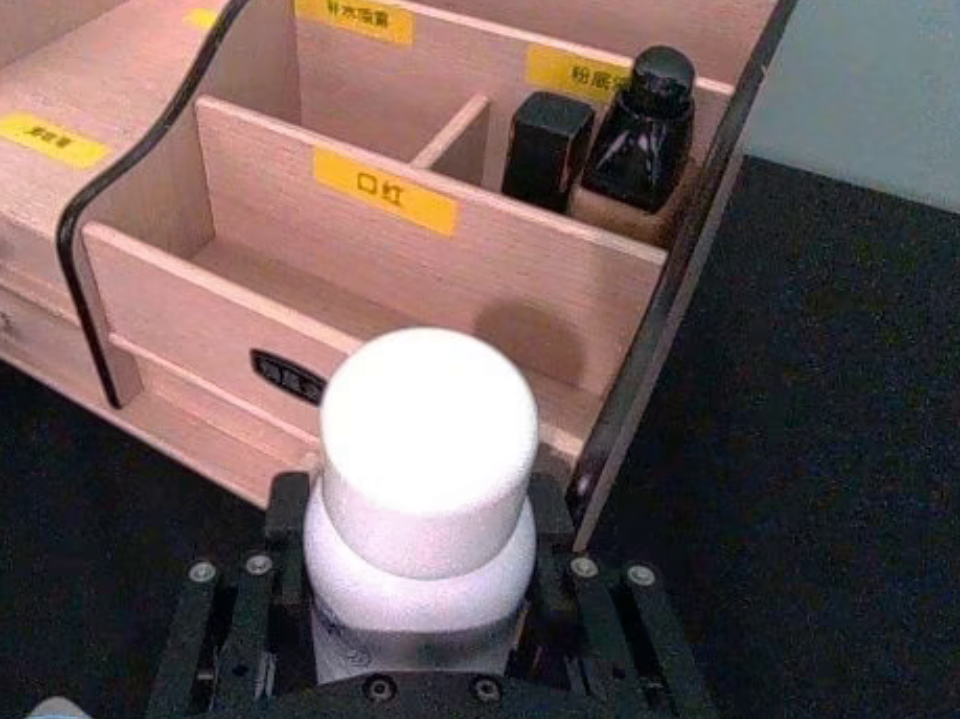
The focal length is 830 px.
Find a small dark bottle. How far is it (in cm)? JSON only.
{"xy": [641, 149], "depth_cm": 22.4}
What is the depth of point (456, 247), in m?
0.250
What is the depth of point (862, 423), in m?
0.301
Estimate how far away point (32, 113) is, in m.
0.308
